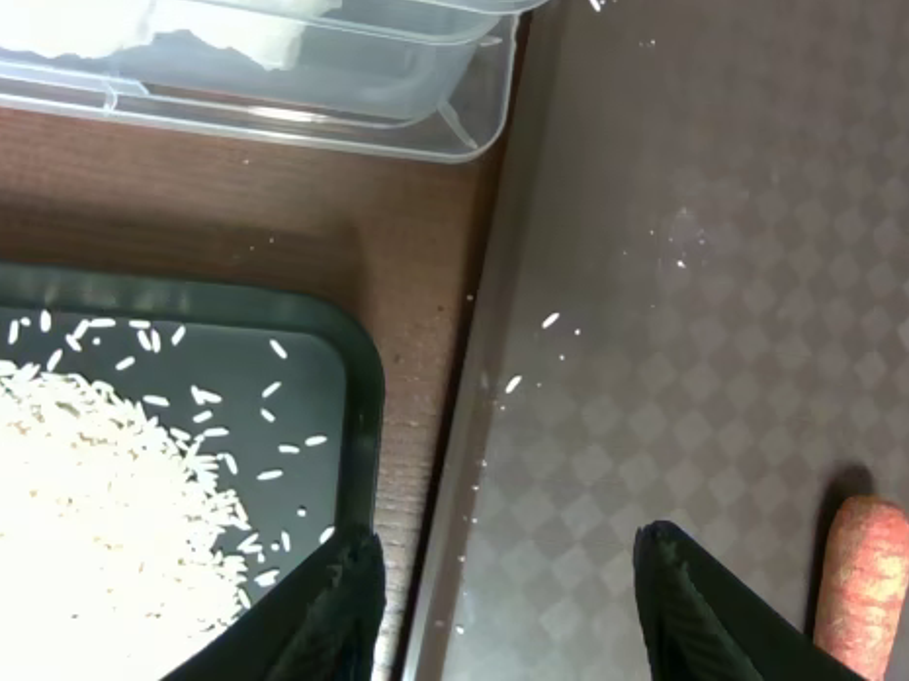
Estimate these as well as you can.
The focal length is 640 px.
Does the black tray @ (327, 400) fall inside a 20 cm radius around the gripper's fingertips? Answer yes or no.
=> Yes.
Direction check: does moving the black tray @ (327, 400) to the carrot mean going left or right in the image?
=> Right.
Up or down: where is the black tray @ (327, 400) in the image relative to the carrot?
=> Up.
